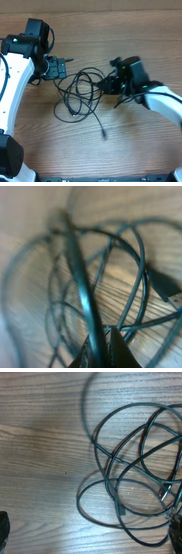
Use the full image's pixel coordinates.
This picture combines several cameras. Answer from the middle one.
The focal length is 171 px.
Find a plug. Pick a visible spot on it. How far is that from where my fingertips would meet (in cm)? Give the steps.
Where the fingertips would meet: at (108, 335), depth ~ 9.5 cm
Plug: at (166, 286), depth ~ 15.1 cm
Forward = object depth - fingertip depth = 15.1 - 9.5 = 5.6 cm
Right of the fingertips ~ 5.1 cm
Down from the fingertips ~ -2.2 cm
Straight-line distance = sqrt(forward**2 + right**2 + down**2) = sqrt(5.6**2 + 5.1**2 + (-2.2)**2) = 7.9 cm
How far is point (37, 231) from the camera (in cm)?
35.5
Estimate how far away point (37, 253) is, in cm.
34.4
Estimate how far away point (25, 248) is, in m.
0.389
